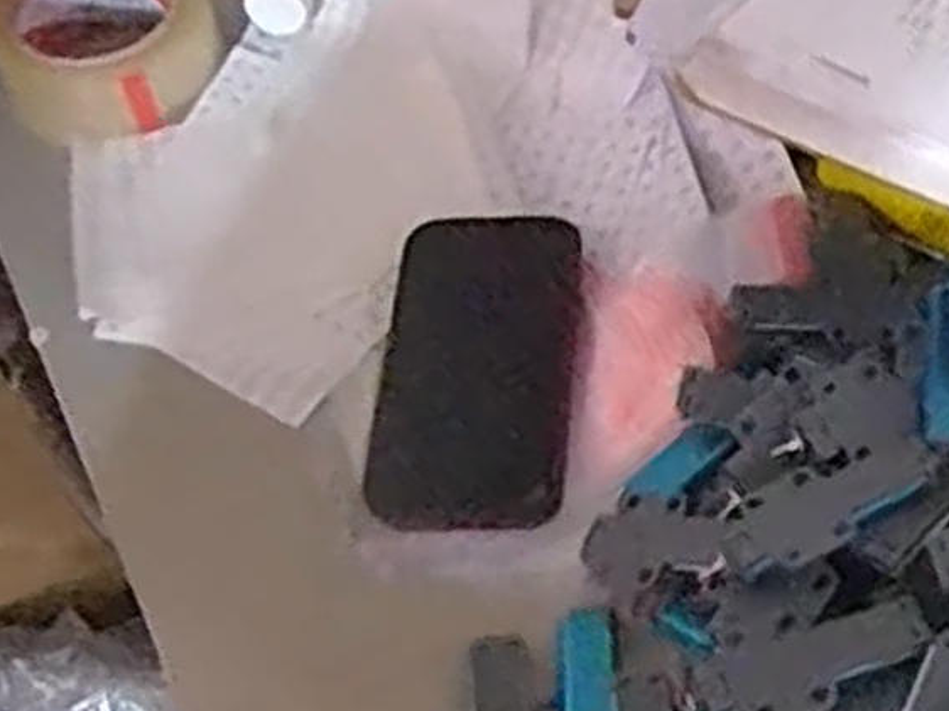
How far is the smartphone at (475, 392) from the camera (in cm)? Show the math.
Opposite edges: (494, 217), (457, 532)
Physical size across the view ≈ 14.0 cm
Apparent size = √((494 − 457)² + (532 − 217)²) = 317 px
Focal length ≈ 1350 px
Depth = focal length × physical size / apparent size = 1350 × 14.0 / 317 = 59.6 cm
